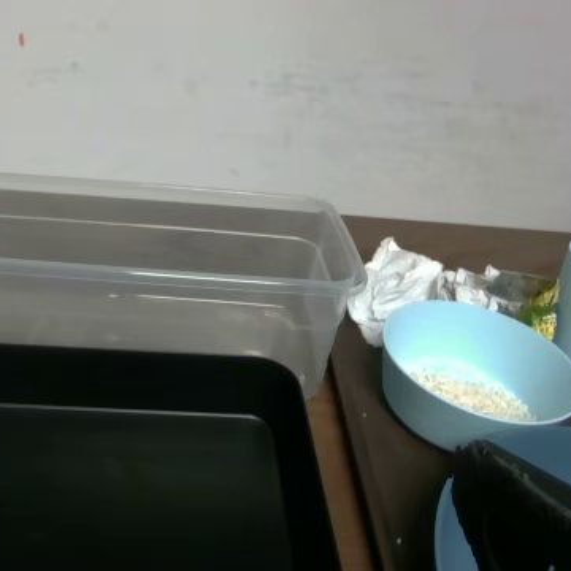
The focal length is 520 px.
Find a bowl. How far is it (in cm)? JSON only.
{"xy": [448, 338], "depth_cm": 37.2}
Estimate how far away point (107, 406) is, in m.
0.32
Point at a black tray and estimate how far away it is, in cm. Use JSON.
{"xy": [145, 446], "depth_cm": 29.8}
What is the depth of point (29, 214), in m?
0.40
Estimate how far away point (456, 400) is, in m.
0.33
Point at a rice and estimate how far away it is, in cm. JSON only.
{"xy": [487, 398], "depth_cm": 34.0}
